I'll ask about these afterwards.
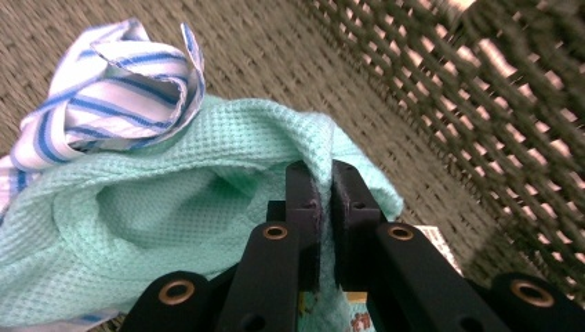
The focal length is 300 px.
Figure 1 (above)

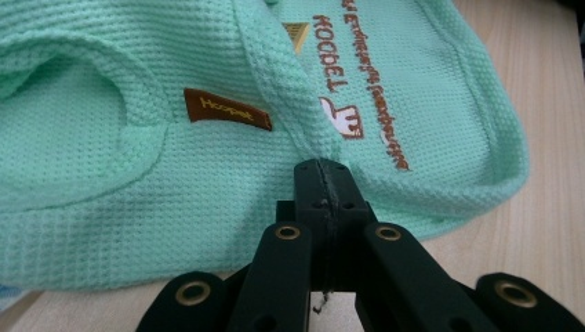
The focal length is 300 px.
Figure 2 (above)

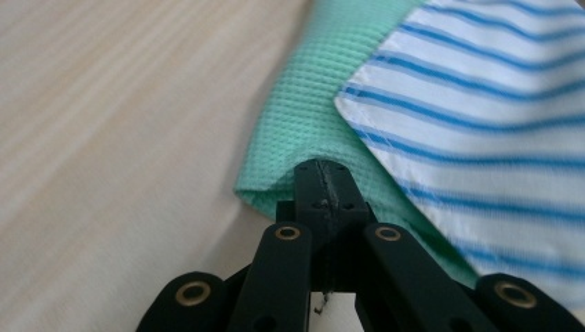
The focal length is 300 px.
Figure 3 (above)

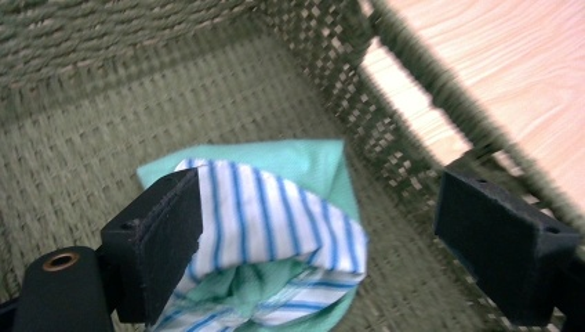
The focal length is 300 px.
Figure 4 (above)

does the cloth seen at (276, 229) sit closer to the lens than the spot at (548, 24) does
Yes.

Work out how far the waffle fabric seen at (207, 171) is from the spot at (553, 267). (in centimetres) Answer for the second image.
It comes to 14.7 cm.

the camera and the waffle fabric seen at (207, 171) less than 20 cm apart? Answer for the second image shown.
Yes.

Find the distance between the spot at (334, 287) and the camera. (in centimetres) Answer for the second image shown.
Its depth is about 8.0 cm.

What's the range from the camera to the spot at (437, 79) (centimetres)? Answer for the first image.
I'd estimate 14.7 cm.

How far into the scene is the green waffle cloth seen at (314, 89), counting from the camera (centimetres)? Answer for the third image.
About 10.0 cm from the camera.

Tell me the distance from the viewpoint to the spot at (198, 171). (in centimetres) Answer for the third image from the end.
It's roughly 9.3 cm from the lens.

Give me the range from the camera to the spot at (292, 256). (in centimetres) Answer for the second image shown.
Roughly 6.3 cm from the viewpoint.

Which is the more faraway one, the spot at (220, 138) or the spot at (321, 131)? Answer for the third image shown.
It's the spot at (220, 138).

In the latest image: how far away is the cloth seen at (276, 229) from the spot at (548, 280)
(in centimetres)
It's about 12.2 cm.

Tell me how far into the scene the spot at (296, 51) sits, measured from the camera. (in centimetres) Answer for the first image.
Roughly 18.0 cm from the viewpoint.

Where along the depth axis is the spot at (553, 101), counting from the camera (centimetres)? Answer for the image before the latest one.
About 11.7 cm from the camera.

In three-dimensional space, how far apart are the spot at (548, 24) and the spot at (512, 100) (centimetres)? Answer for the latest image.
approx 12.6 cm

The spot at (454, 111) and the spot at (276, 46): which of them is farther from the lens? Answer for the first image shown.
The spot at (276, 46) is deeper.

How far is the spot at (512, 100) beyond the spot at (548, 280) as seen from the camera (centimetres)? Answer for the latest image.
The spot at (512, 100) is farther by 21.9 cm.

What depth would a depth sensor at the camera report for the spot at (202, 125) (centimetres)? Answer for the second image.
Around 10.0 cm.

